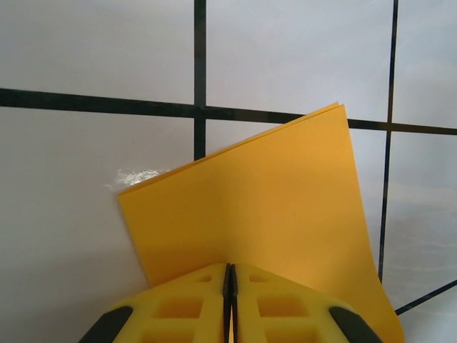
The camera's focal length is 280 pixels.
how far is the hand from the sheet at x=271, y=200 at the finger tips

1.2 inches.

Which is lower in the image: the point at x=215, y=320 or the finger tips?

The point at x=215, y=320.

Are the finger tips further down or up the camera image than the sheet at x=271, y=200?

Down.

